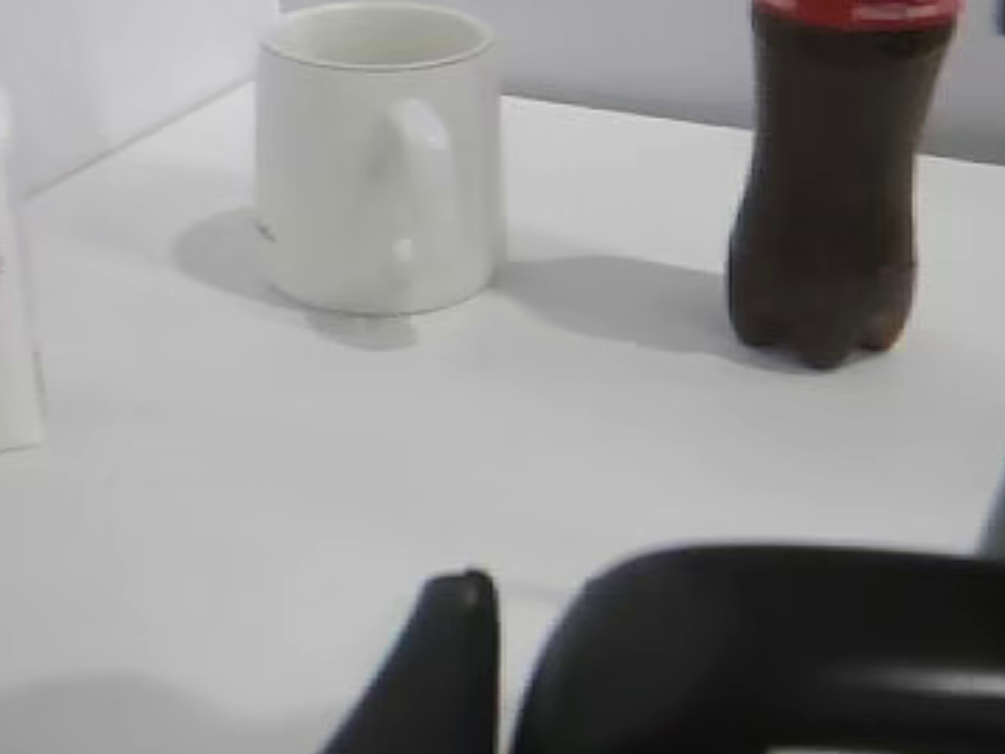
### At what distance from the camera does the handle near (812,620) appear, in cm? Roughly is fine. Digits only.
8

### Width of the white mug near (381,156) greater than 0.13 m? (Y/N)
N

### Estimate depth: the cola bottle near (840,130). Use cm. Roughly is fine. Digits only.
43

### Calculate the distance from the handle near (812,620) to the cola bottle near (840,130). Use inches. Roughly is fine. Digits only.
14

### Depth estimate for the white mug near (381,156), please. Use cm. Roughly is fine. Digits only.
45

